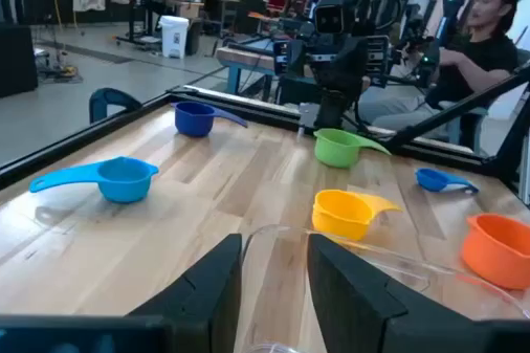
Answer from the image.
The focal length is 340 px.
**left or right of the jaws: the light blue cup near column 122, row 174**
Left.

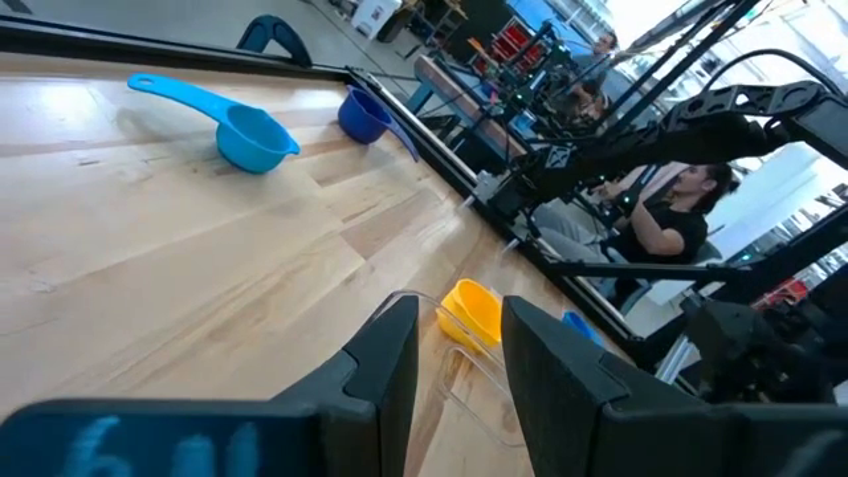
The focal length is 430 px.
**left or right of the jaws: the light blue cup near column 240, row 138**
Left.

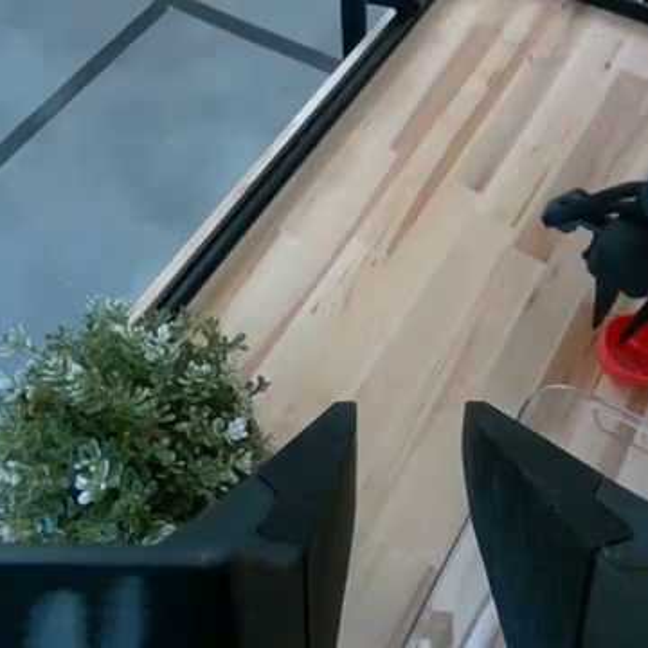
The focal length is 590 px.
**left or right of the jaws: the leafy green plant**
Left.

